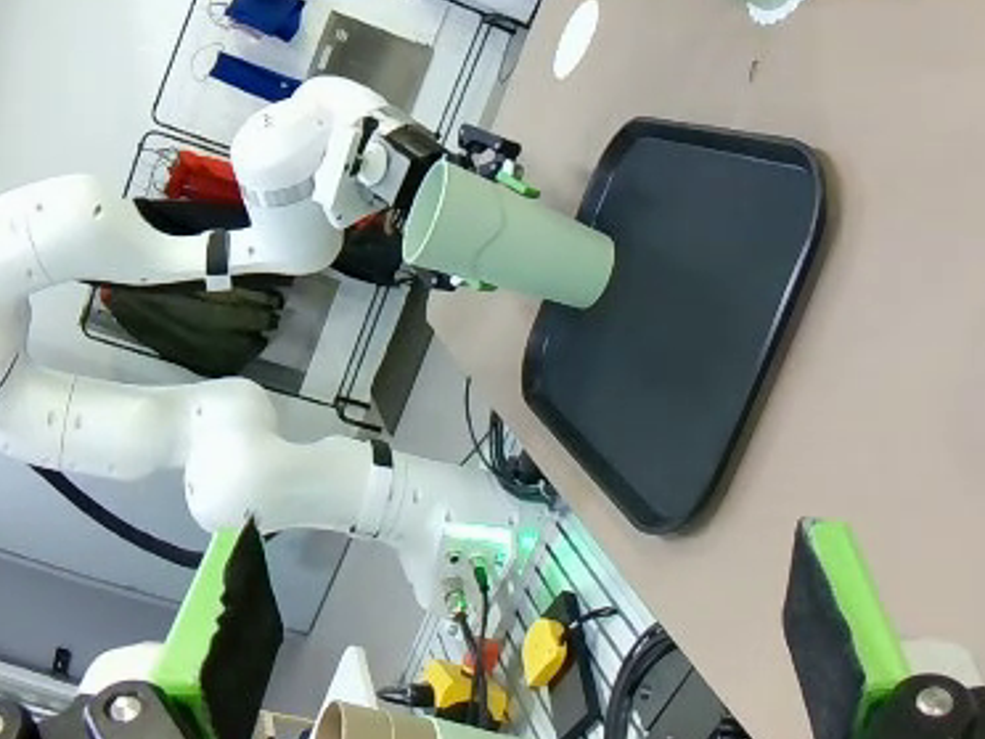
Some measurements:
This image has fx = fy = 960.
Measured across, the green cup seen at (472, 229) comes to 7.2 centimetres.
